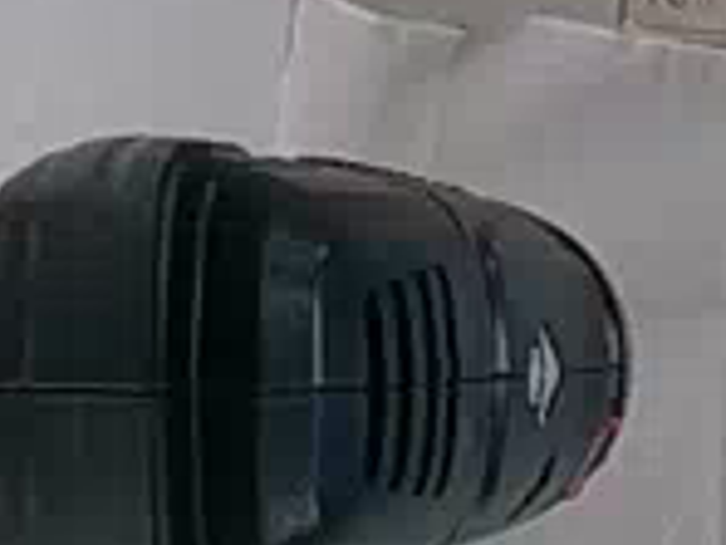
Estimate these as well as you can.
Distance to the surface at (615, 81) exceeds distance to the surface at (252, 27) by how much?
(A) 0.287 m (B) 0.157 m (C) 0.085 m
B
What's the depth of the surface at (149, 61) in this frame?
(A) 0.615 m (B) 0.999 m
A
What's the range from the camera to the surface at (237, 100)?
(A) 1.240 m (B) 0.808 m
B
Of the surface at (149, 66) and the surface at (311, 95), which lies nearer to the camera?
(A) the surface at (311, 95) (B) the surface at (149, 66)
B
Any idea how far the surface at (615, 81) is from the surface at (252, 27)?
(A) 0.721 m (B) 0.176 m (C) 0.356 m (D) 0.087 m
C
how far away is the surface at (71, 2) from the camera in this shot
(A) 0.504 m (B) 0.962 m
A
